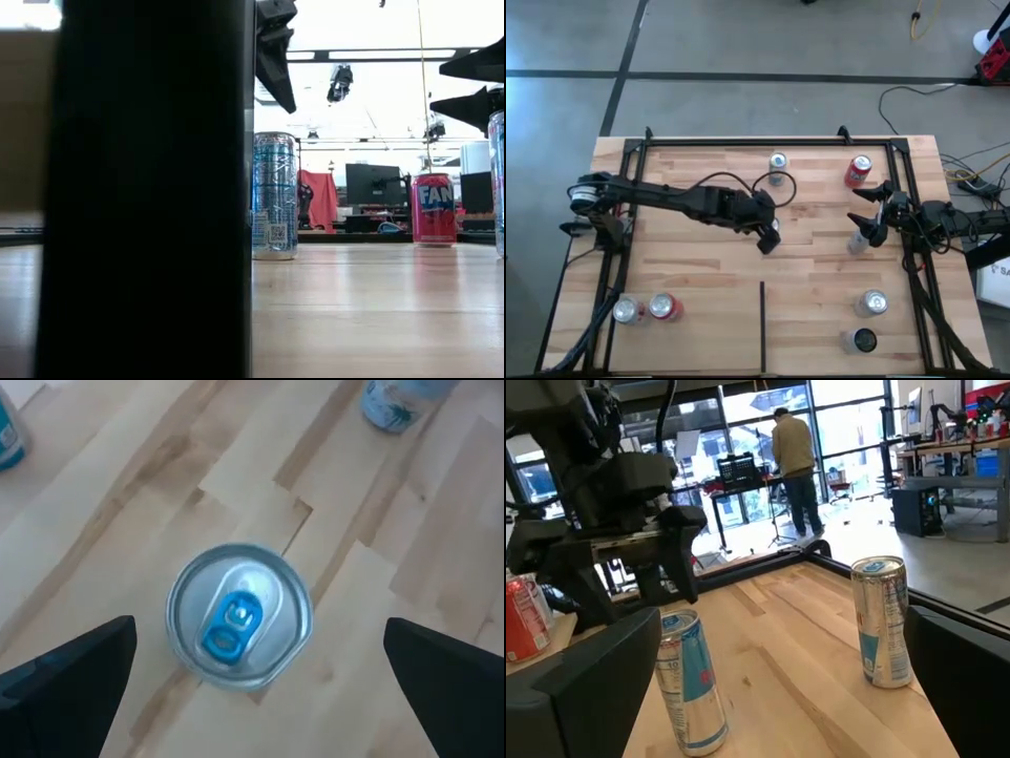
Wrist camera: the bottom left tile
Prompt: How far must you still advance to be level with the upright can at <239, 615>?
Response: 0.7 centimetres.

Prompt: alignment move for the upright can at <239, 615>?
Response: Left 0.7 centimetres, then up 0.2 centimetres.

